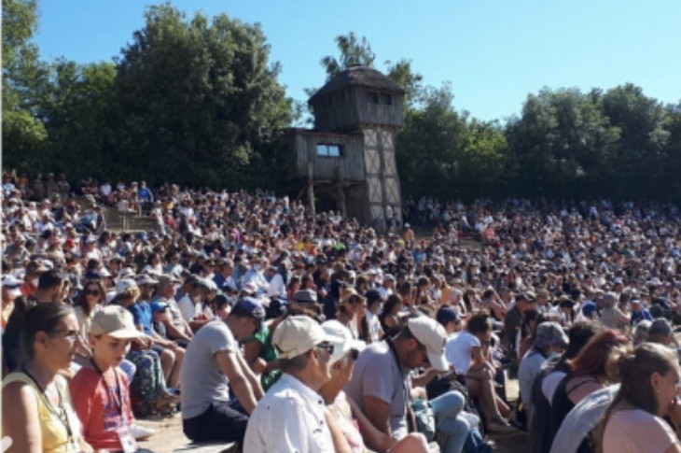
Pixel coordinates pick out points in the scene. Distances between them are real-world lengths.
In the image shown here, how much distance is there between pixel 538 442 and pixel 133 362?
397 cm

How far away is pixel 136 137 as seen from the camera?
101 feet

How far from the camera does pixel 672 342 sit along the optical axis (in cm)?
737

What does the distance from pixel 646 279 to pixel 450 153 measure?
60.2ft

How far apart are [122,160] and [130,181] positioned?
41.7 inches

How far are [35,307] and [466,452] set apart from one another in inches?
158

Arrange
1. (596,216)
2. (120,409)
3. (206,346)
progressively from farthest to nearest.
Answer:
(596,216), (206,346), (120,409)

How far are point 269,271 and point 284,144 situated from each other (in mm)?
18726

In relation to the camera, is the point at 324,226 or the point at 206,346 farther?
the point at 324,226

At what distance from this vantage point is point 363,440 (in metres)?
5.03

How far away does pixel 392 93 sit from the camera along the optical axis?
3788 centimetres

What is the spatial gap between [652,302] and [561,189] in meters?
26.6

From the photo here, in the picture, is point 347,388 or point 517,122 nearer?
point 347,388

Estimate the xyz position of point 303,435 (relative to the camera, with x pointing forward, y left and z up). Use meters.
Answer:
(3.25, 0.16, -0.88)

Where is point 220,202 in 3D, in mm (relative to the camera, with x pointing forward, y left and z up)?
(25562, 3978, 805)

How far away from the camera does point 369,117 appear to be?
1448 inches

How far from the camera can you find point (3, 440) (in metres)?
2.96

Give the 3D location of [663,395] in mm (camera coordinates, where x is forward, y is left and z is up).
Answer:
(3711, -1557, -813)

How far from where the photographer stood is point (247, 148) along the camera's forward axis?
32.8 m

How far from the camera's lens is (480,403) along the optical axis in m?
7.87

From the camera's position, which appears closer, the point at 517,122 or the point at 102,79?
the point at 102,79

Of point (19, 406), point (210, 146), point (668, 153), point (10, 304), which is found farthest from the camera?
point (668, 153)

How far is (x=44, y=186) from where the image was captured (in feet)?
81.1
